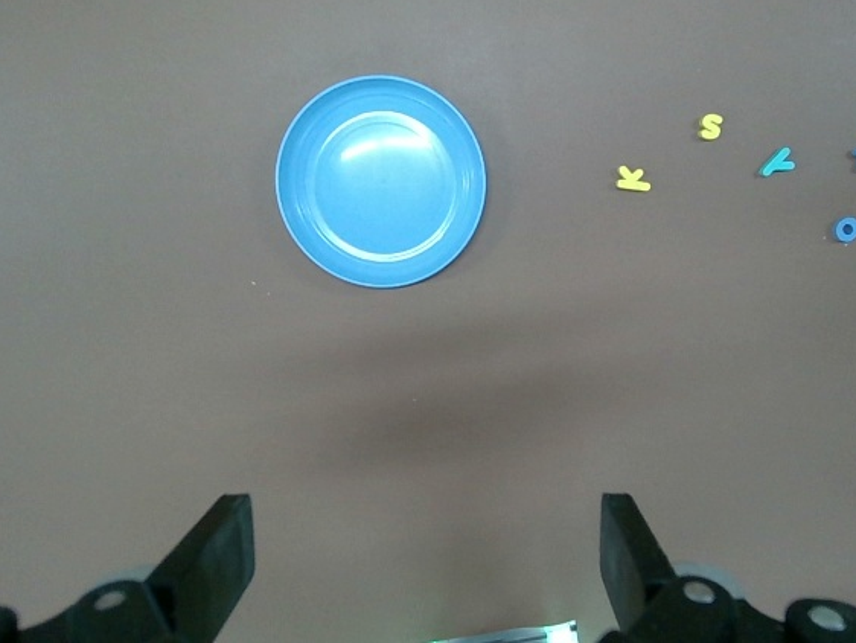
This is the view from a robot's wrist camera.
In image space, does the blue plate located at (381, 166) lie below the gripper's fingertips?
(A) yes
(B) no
B
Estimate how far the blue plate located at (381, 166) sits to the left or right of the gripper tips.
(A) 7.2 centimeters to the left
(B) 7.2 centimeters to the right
A
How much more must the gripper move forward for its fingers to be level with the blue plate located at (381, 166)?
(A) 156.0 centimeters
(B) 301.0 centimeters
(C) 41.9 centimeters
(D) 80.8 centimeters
C
